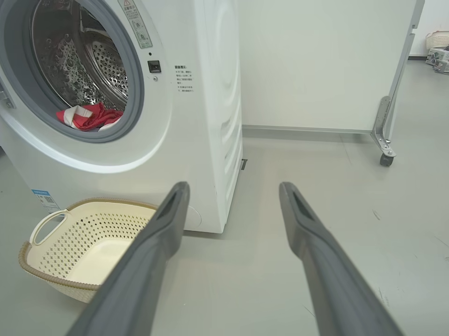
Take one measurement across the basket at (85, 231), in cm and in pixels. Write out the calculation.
Physical size ≈ 24.3 cm
Endpoints: (48, 283), (110, 199)
Size in pixels = √((110 − 48)² + (283 − 199)²) = 104 px
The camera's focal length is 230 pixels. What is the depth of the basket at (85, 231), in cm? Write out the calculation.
Depth = focal length × physical size / size in pixels = 230 × 24.3 / 104 = 53.7 cm
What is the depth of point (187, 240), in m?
0.670
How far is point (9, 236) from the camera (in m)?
0.713
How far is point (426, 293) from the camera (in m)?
0.519
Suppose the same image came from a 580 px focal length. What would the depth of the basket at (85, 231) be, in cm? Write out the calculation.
Depth = focal length × physical size / size in pixels = 580 × 24.3 / 104 = 135.5 cm
